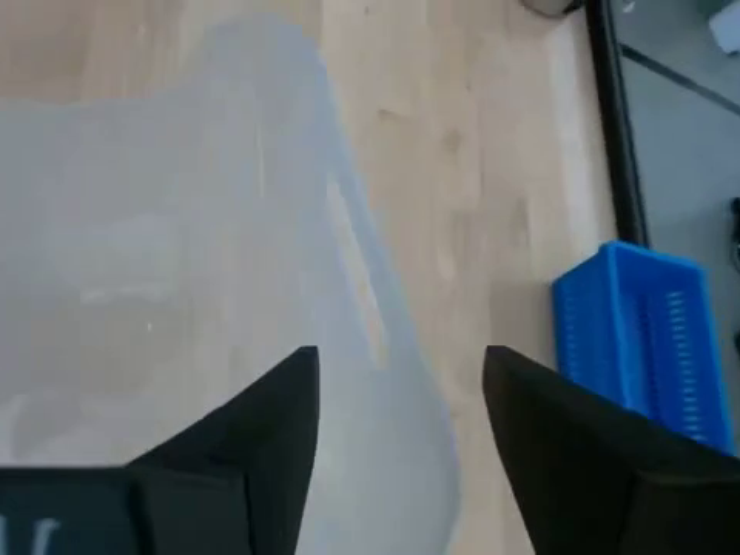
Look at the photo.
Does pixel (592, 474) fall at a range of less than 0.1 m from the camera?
yes
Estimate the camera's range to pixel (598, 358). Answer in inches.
I'd estimate 13.6 in.
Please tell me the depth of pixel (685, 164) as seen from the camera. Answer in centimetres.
Its depth is about 220.3 cm.
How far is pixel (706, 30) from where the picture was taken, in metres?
Somewhere near 2.600 m.
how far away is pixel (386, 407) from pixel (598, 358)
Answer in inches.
That's roughly 6.0 in.
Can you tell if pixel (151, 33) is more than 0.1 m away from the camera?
yes
